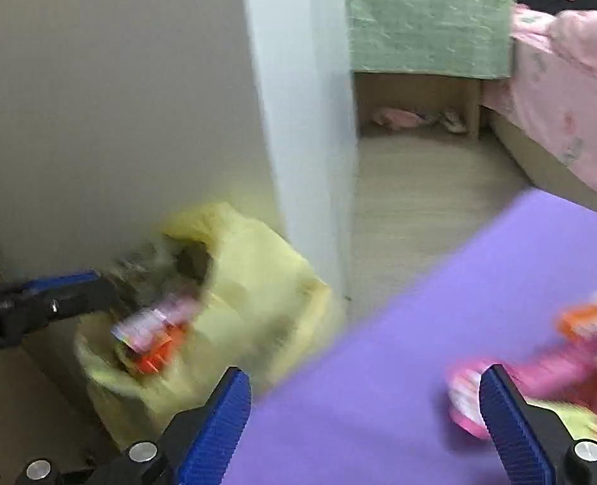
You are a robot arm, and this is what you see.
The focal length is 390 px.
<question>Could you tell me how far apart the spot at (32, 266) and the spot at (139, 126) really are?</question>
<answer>That's roughly 30.7 centimeters.</answer>
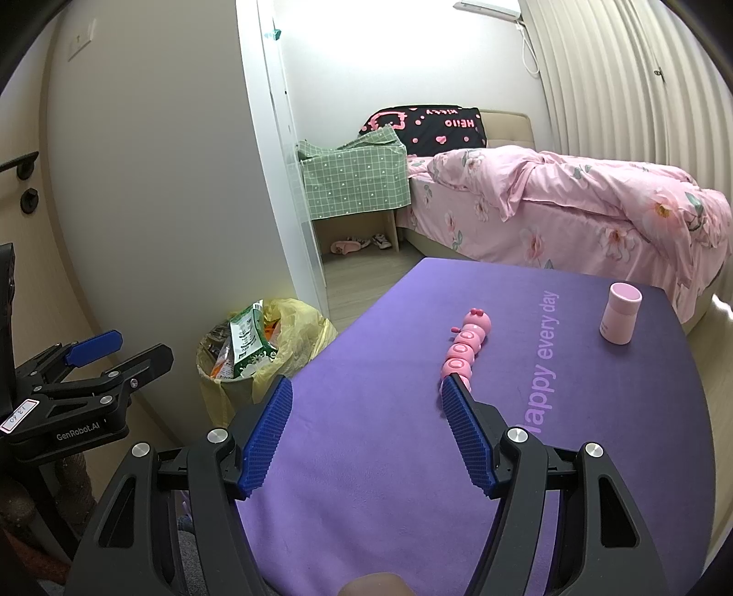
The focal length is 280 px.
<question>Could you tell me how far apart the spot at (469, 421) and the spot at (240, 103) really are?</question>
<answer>That's roughly 52.3 centimeters.</answer>
